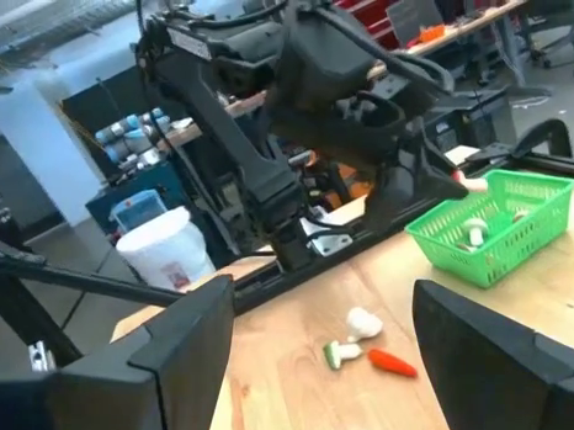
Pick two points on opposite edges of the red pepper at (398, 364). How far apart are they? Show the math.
True size ≈ 4.9 cm
Edge pixels: (368, 355), (417, 371)
Size in pixels = √((417 - 368)² + (371 - 355)²) = 52 px
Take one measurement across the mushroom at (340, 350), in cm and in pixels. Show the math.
True size ≈ 3.2 cm
Edge pixels: (326, 360), (352, 344)
Size in pixels = √((352 - 326)² + (360 - 344)²) = 31 px
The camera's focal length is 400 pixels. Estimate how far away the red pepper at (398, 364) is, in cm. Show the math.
Depth = focal length × true size / size in pixels = 400 × 4.9 / 52 = 37.7 cm
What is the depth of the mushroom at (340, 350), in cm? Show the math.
Depth = focal length × true size / size in pixels = 400 × 3.2 / 31 = 41.3 cm
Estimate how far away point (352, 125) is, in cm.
36.3
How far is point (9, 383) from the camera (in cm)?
3.5
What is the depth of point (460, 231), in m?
0.501
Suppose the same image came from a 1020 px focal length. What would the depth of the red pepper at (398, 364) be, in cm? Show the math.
Depth = focal length × true size / size in pixels = 1020 × 4.9 / 52 = 96.1 cm
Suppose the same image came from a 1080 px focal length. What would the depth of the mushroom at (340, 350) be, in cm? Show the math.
Depth = focal length × true size / size in pixels = 1080 × 3.2 / 31 = 111.5 cm
